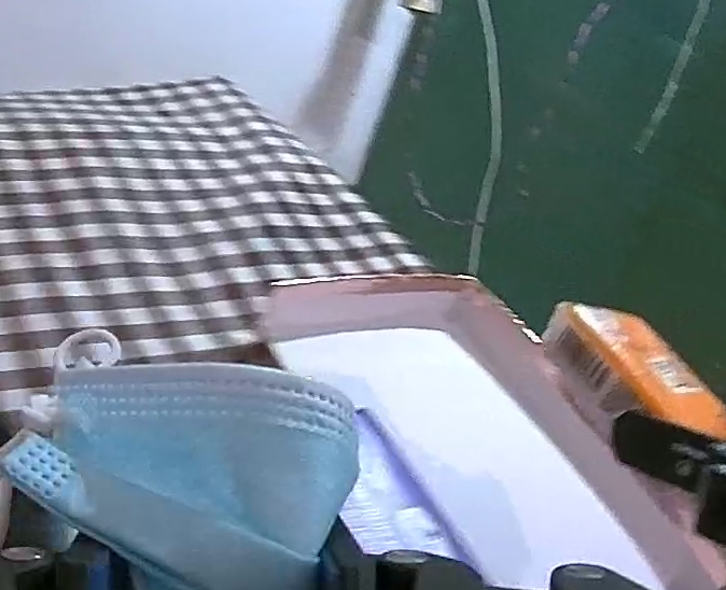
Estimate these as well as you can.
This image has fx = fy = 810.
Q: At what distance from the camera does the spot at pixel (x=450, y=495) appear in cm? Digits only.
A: 38.7
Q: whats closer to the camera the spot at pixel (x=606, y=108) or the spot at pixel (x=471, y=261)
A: spot at pixel (x=606, y=108)
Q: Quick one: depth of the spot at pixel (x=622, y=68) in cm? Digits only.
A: 87.6
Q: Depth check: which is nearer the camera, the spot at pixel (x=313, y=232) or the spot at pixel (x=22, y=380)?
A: spot at pixel (x=22, y=380)
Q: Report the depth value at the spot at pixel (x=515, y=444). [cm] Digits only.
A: 43.7
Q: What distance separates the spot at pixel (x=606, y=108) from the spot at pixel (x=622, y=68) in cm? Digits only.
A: 5.2
